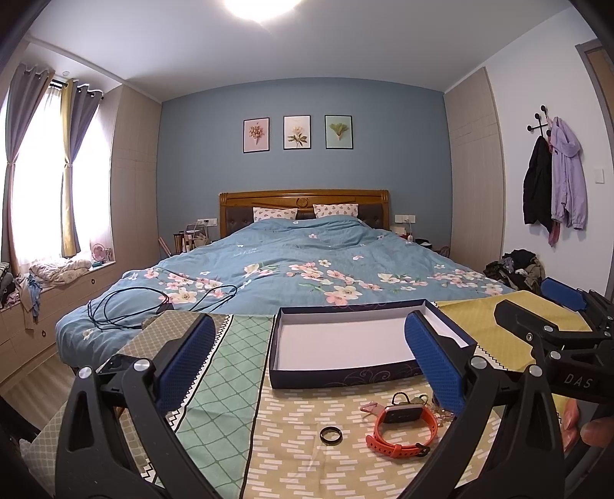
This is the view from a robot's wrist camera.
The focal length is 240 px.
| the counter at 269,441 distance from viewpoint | 17.0 centimeters |
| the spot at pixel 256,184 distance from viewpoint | 245.3 centimeters |
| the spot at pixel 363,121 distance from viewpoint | 231.0 centimeters |
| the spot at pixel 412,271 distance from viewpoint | 104.6 centimeters |
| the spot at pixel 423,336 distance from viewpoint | 9.0 centimeters |
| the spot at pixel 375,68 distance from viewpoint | 194.1 centimeters |
